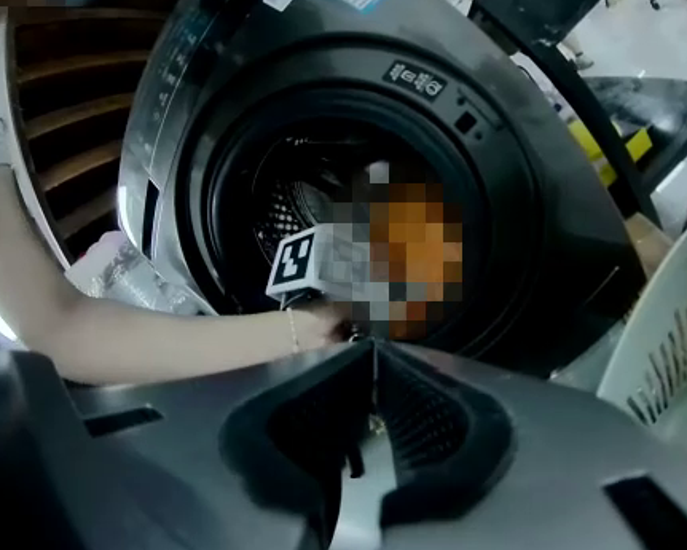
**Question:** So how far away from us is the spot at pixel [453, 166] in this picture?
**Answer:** roughly 21.1 cm

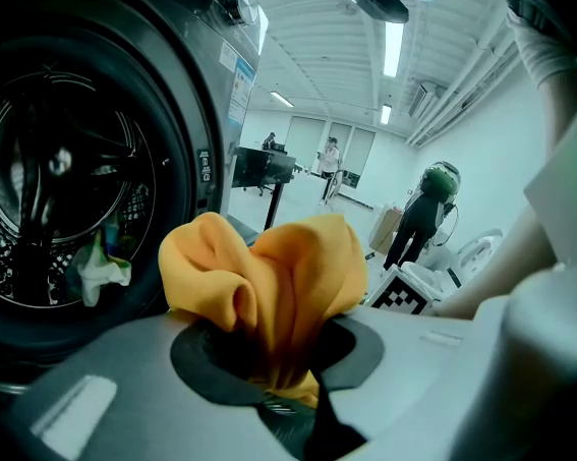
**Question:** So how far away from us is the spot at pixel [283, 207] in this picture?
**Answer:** roughly 265.8 cm

